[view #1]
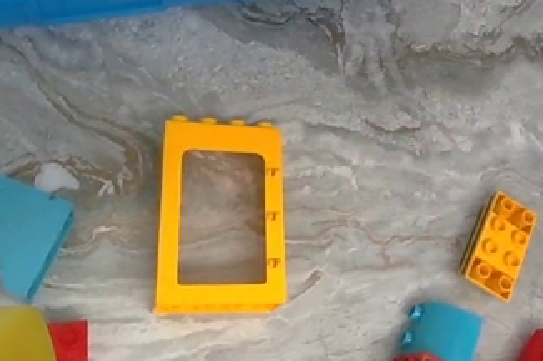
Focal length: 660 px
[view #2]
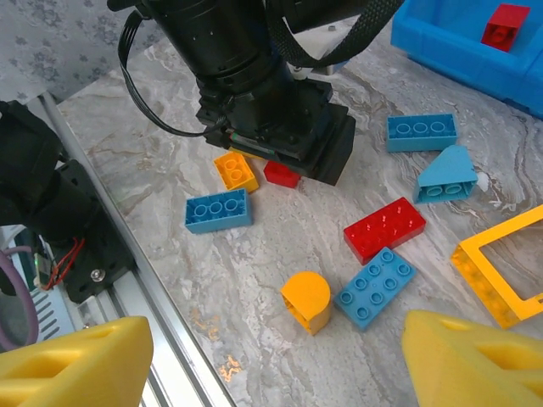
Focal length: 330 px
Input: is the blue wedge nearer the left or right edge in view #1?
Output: left
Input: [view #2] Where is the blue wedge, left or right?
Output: right
